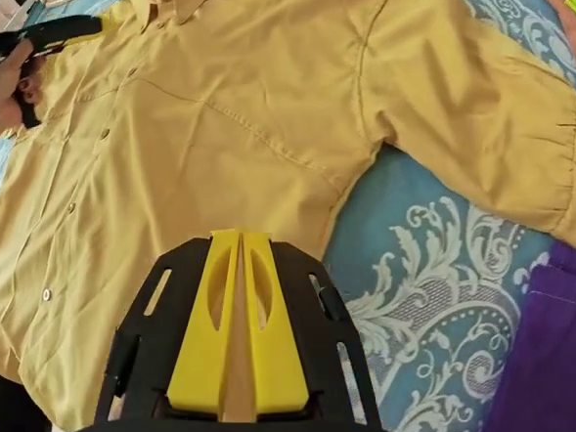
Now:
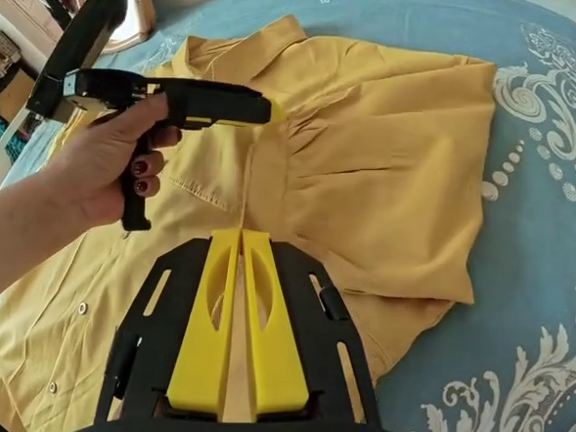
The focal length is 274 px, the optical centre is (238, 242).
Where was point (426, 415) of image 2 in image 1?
[397, 238]
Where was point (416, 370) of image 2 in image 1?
[378, 200]
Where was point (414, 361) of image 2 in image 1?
[375, 192]
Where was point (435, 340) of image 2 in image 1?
[391, 174]
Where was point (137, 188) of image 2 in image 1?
moved
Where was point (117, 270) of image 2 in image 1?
[98, 174]
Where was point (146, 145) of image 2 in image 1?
moved
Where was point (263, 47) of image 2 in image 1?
out of view
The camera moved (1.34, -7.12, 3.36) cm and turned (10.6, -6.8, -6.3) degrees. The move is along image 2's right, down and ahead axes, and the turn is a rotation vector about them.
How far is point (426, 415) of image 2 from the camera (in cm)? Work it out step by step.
In image 1: (397, 238)
Lens distortion: too large to triangulate
Depth by eye ≈ 13.5 cm
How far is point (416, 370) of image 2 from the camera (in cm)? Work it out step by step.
In image 1: (378, 200)
Lens distortion: too large to triangulate
Depth by eye ≈ 15.2 cm
